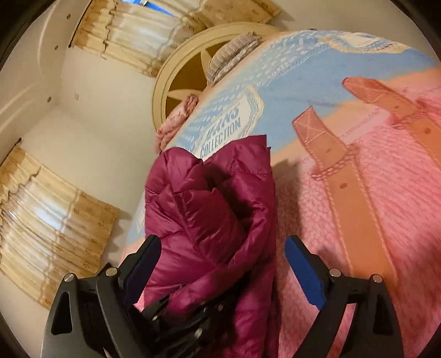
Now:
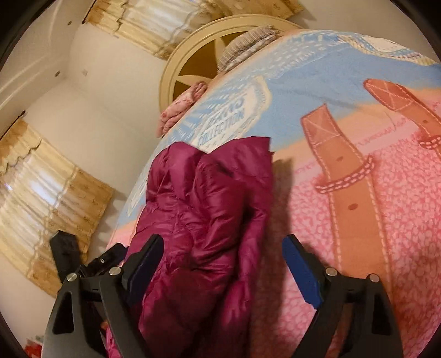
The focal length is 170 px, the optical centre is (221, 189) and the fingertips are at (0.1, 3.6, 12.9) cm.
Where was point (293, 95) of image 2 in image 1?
[283, 100]
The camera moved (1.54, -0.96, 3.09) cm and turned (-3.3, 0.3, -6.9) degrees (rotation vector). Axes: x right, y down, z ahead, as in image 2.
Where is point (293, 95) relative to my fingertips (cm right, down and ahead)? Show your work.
Same point in image 1: (283, 100)
Lens distortion: too large to triangulate
Estimated depth ≈ 23.2 cm
Right of the camera ≈ 11.9 cm
Down from the camera ≈ -15.8 cm
Offset = (right, down, depth) - fingertips = (11.9, -15.8, 23.2) - (0.1, 3.6, 12.9) = (11.8, -19.4, 10.3) cm
If I closed now, would that point be between the fingertips? no
